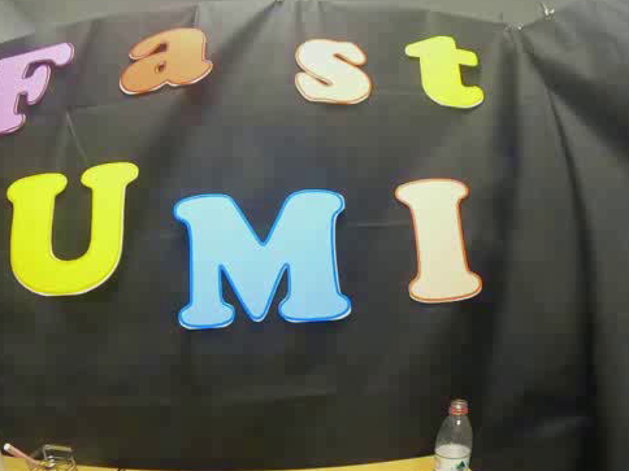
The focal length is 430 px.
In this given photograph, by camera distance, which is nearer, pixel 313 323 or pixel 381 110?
pixel 313 323

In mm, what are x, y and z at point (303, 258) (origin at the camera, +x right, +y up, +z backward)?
(-22, -52, -824)

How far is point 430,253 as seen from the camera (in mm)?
851

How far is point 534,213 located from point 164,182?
80.5cm

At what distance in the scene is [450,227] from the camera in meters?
0.865

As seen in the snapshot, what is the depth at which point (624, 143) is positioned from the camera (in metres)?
0.725

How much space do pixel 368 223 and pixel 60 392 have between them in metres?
0.782

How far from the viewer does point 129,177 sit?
806 mm

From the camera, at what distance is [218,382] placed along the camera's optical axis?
766mm

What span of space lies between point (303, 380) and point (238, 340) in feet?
0.528

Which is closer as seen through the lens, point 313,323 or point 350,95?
point 313,323

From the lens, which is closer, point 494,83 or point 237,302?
point 237,302

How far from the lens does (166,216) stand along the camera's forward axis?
0.807 m

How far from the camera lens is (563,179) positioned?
0.856m

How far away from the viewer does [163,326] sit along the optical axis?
0.772 metres

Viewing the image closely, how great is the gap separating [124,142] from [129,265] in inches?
12.07

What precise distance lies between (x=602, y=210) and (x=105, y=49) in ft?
4.012

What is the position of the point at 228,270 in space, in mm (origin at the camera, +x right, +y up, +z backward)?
(-169, -75, -802)

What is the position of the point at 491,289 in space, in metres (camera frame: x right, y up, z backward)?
(0.391, -0.123, -0.853)

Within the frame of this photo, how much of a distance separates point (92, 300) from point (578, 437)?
3.705ft

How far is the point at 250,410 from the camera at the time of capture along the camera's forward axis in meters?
0.763
